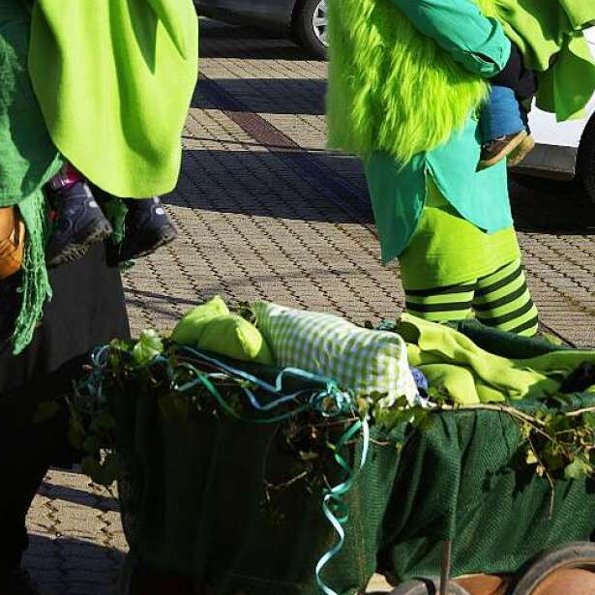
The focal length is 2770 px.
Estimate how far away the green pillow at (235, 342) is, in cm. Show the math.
Edges: (199, 338), (271, 358)
Physical span ≈ 16.4 cm
Span in pixels = √((271 − 199)² + (358 − 338)²) = 75 px
Depth = focal length × physical span ÷ span in pixels = 2770 × 16.4 ÷ 75 = 605.7 cm
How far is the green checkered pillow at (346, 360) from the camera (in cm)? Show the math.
Edges: (257, 327), (413, 375)
Physical span ≈ 34.4 cm
Span in pixels = √((413 − 257)² + (375 − 327)²) = 163 px
Depth = focal length × physical span ÷ span in pixels = 2770 × 34.4 ÷ 163 = 584.6 cm
